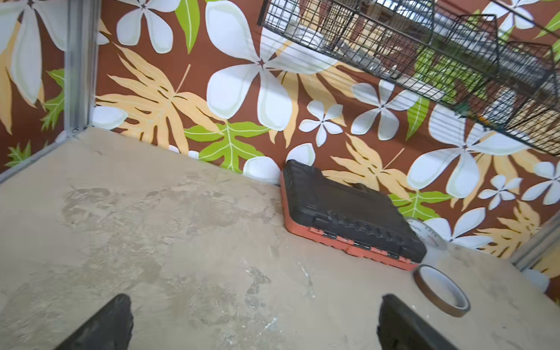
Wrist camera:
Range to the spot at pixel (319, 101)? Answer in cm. 54.0
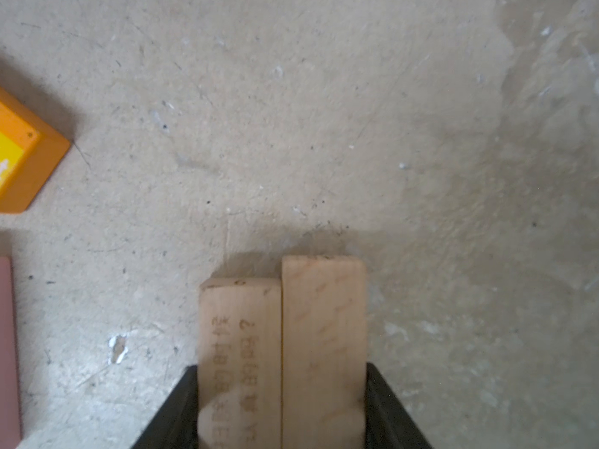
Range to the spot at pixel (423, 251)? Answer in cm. 10.3
